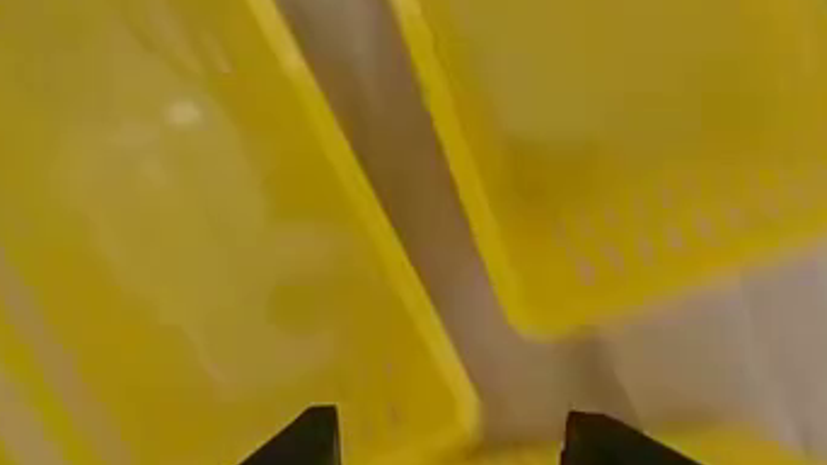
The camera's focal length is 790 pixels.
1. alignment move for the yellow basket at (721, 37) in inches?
3.0 inches right / 1.9 inches up
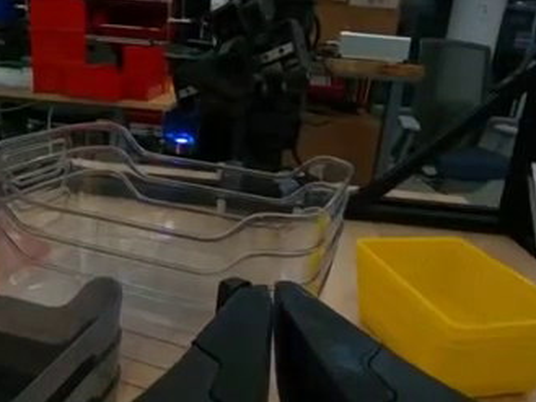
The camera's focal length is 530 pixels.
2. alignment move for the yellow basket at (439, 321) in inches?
5.4 inches right / 5.6 inches down
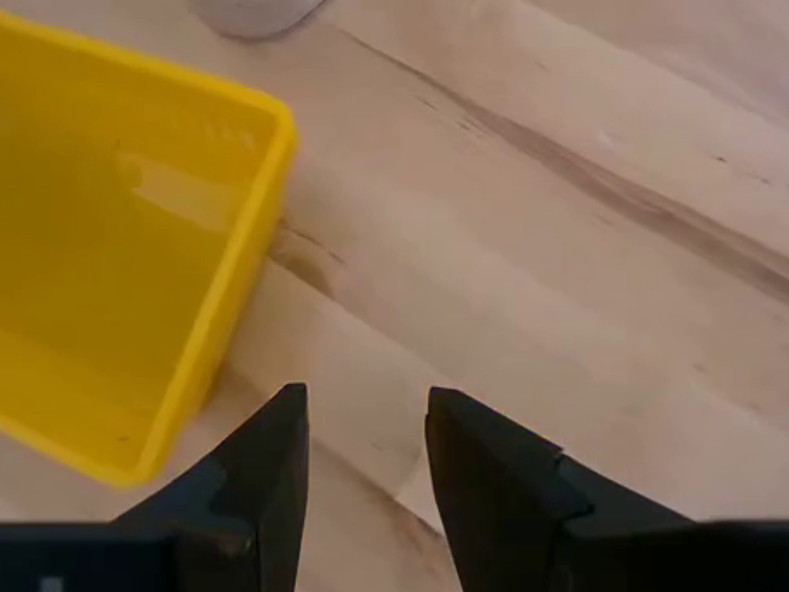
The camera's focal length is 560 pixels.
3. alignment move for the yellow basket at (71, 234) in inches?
4.4 inches left / 0.2 inches up
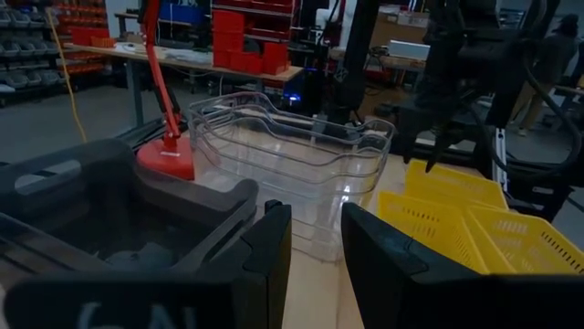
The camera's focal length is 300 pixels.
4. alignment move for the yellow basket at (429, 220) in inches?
7.4 inches right / 6.5 inches down
